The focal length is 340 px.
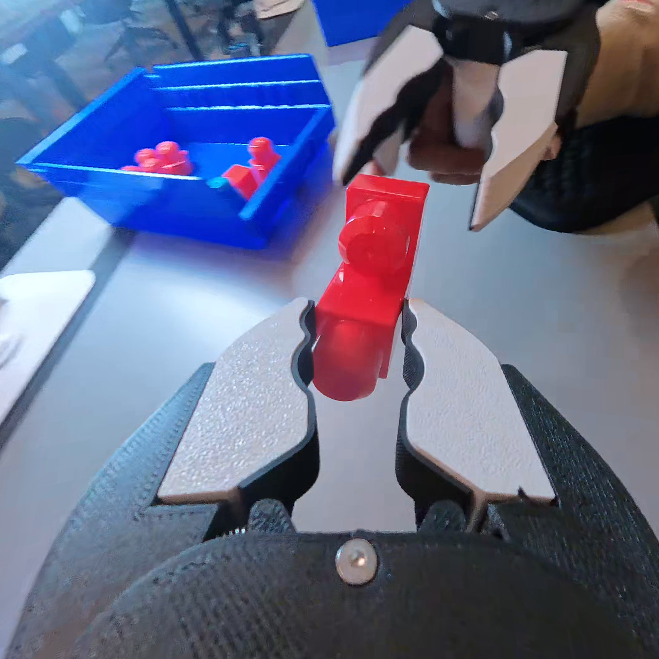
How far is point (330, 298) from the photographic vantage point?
0.431 feet

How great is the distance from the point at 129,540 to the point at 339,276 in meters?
0.104

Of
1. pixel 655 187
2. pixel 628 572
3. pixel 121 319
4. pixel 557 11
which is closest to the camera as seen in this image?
pixel 628 572

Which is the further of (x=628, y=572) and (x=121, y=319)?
(x=121, y=319)

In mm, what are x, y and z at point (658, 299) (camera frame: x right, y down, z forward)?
(246, -23, 236)

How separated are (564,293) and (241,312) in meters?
0.289

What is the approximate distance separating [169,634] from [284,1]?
131.5 cm

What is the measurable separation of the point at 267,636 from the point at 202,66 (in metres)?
0.575

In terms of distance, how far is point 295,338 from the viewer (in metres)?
0.104

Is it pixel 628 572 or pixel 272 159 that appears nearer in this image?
pixel 628 572

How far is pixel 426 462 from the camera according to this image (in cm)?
6.7

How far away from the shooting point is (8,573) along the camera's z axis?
276 mm

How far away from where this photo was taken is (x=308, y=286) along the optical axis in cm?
34.2

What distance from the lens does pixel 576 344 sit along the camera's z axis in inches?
9.37

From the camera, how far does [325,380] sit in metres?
0.126

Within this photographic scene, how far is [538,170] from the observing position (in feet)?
1.020

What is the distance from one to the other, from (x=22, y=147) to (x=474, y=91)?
2.362m

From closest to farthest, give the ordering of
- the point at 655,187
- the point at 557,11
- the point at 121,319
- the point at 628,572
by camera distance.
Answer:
the point at 628,572, the point at 557,11, the point at 655,187, the point at 121,319

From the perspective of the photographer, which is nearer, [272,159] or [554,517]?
[554,517]

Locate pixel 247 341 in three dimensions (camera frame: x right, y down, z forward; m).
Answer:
(-0.024, 0.004, 0.105)

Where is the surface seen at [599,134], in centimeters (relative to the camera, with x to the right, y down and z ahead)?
(26.6, -19.1, 31.4)

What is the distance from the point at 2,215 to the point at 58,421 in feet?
7.259

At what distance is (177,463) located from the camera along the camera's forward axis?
7.1 centimetres
